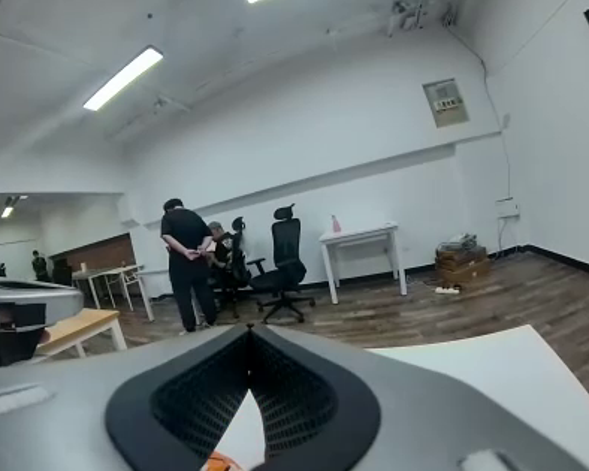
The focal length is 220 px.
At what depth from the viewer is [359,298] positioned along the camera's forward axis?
2344 mm

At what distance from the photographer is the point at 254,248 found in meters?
2.98

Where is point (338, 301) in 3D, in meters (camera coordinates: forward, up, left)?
(2.382, -0.695, -0.474)

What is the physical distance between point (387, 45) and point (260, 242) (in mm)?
2905

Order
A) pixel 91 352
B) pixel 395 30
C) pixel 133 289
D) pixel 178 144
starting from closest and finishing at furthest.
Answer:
pixel 91 352 → pixel 395 30 → pixel 178 144 → pixel 133 289

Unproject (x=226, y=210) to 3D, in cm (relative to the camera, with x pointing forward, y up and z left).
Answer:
(297.0, 34.7, 92.8)

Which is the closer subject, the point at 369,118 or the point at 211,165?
the point at 369,118

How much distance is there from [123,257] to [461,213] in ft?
17.33

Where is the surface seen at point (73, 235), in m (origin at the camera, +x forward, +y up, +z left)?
(3.757, -0.101, 5.076)

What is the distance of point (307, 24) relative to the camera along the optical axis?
191.3 cm

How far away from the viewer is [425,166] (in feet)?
7.56

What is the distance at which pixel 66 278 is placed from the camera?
8.598ft

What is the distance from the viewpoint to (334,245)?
8.952 ft

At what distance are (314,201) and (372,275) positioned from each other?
3.713 ft

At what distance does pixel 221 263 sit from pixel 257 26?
267.7 centimetres

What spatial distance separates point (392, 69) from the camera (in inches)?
84.08

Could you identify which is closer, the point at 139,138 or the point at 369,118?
the point at 369,118

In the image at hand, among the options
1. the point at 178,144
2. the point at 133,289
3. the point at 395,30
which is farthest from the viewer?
the point at 133,289

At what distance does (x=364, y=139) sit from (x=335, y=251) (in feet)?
4.37

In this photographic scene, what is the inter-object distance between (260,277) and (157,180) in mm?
2354

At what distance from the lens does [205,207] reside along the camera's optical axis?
9.824 ft

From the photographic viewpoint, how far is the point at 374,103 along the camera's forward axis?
2268 mm

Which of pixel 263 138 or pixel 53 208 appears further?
pixel 53 208
